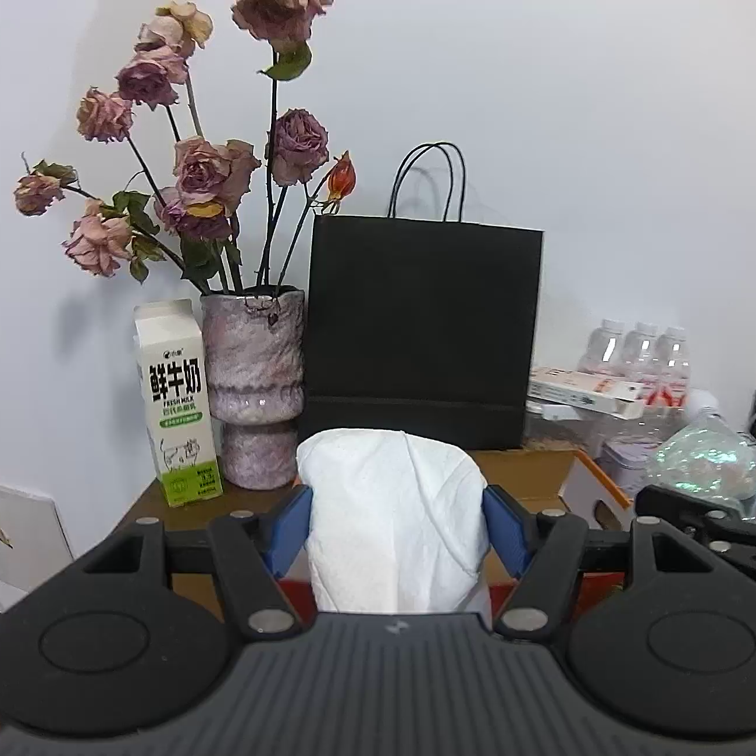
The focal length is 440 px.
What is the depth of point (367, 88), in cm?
48.1
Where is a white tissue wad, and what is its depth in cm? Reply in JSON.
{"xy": [396, 539], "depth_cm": 12.9}
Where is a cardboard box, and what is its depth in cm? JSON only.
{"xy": [606, 395], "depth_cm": 47.0}
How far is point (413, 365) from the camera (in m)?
0.479
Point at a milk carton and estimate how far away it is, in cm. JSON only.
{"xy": [170, 345], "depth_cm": 41.4}
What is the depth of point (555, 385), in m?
0.505
